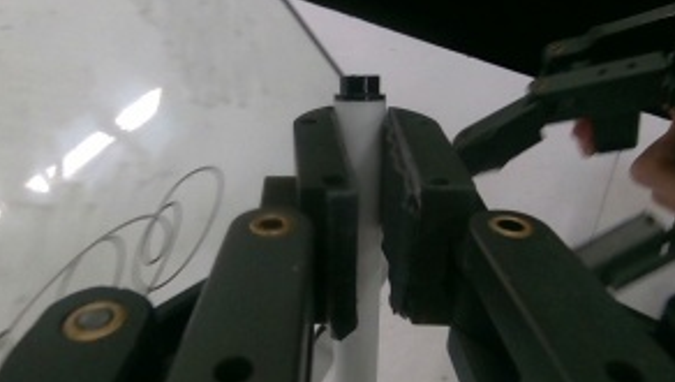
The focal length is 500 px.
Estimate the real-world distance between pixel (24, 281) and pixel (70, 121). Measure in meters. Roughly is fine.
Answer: About 0.06 m.
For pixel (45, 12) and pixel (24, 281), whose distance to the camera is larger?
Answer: Pixel (45, 12).
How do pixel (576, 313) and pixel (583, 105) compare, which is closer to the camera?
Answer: Pixel (576, 313).
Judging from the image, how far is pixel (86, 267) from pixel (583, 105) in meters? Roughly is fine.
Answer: About 0.20 m.
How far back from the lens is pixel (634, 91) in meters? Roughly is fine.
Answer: About 0.19 m.
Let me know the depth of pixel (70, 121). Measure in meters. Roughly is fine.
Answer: About 0.19 m.
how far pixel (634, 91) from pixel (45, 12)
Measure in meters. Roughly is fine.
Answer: About 0.23 m.
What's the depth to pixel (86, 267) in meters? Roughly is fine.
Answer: About 0.18 m.
